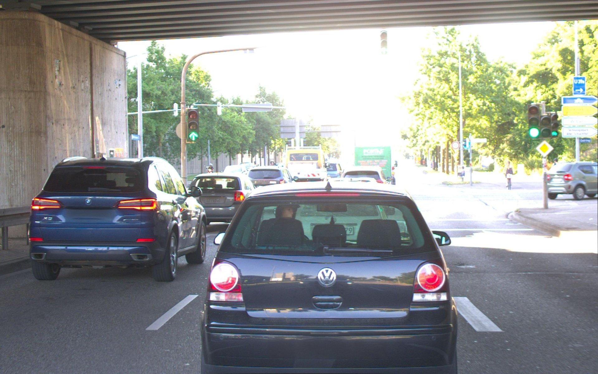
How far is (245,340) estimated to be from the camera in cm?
607

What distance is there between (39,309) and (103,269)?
2.36 meters

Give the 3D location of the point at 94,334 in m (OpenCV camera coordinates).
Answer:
(-1.92, 1.43, 10.16)

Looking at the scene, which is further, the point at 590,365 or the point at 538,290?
the point at 538,290

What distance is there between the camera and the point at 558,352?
363 inches

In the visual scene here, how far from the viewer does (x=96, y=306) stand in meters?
12.1

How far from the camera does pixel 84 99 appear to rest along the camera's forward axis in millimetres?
25107

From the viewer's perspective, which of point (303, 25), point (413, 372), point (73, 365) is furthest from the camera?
point (303, 25)

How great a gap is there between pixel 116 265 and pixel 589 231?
1322cm

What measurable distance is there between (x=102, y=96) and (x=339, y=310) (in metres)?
21.6

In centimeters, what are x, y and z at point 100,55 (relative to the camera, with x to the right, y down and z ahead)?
(-491, -317, 2671)

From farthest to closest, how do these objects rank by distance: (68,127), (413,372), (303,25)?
(303,25) > (68,127) > (413,372)

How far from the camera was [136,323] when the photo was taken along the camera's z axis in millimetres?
10787

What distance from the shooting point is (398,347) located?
5993mm

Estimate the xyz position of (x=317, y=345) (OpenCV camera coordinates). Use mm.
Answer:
(117, 912, 6035)

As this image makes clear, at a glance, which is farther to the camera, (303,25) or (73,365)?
(303,25)

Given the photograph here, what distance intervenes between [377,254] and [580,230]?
62.0 ft

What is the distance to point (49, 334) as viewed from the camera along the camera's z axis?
10.2 metres

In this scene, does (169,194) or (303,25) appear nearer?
(169,194)

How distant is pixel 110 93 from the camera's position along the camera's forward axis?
2744cm

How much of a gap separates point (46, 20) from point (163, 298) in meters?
11.2

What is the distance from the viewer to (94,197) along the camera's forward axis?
45.6ft

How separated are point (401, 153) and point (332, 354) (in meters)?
45.6
